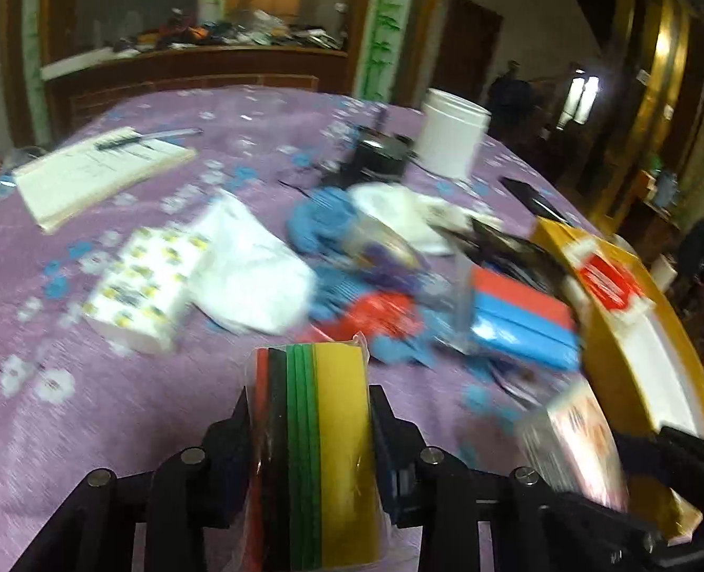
1. What depth would a depth sensor at the camera report for the spot at (504, 129)? Measure in millimetres.
2853 mm
2. Find the distance between the spot at (187, 485) and the camera. Measure in millimetres.
57 mm
3. Camera-to-spot at (447, 255) range? Measure in millimetres.
267 mm
4. At what distance from the camera does the spot at (491, 92) appear? Measure in millimetres.
2638 mm
5. Which one is closer to the lens, the spot at (177, 93) or the spot at (205, 49), in this image?
The spot at (177, 93)
